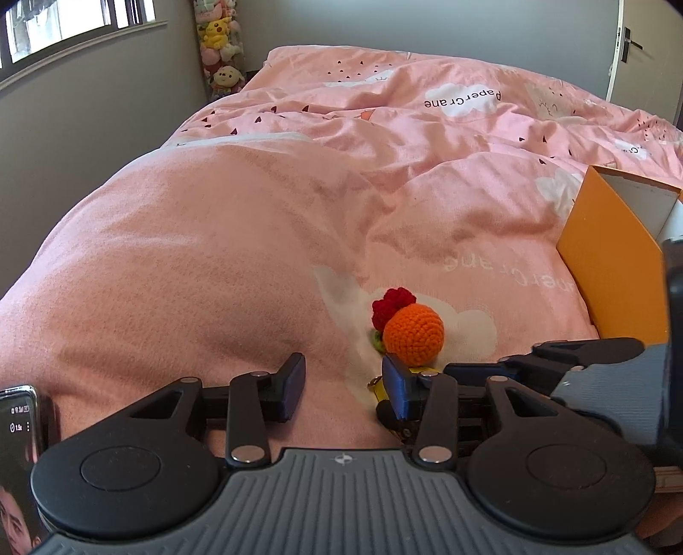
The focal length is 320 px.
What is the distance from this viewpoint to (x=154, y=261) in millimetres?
120

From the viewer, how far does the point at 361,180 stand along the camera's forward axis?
0.319m

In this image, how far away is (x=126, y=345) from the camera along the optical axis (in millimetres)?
93

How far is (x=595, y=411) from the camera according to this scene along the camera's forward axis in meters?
0.091

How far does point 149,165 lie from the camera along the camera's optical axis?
0.176 metres

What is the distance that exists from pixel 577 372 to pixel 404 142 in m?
0.374

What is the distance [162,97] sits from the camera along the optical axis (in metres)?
1.250

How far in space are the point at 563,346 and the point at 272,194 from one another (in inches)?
8.54

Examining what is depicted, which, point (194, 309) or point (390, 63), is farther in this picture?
point (390, 63)

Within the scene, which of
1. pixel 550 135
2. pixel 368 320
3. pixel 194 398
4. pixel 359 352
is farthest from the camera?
pixel 550 135

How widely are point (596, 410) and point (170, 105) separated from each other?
1913 mm

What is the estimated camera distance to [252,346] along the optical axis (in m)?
0.133

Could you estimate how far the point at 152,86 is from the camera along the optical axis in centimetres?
115.3

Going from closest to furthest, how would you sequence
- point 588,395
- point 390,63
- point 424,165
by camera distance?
point 588,395
point 424,165
point 390,63

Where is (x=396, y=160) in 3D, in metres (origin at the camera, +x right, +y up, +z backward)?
(0.066, 0.155, -0.371)

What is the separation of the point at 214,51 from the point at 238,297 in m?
1.992

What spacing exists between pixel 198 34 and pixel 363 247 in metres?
1.975

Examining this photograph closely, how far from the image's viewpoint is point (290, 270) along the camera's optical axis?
0.177 meters

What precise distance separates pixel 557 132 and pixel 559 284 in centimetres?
42.4

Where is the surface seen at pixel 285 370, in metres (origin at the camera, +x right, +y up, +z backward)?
(-0.022, -0.033, -0.119)

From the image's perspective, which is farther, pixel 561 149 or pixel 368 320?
pixel 561 149

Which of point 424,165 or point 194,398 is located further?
point 424,165

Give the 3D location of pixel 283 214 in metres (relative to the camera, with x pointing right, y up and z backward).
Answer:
(-0.040, 0.048, -0.207)
